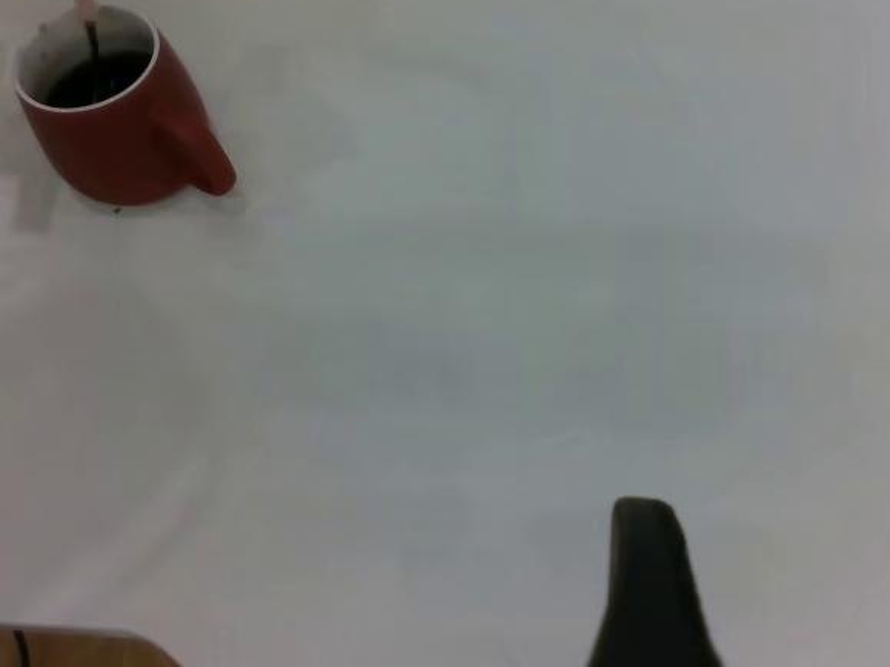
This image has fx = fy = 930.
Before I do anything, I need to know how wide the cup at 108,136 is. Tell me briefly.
0.095 metres, roughly.
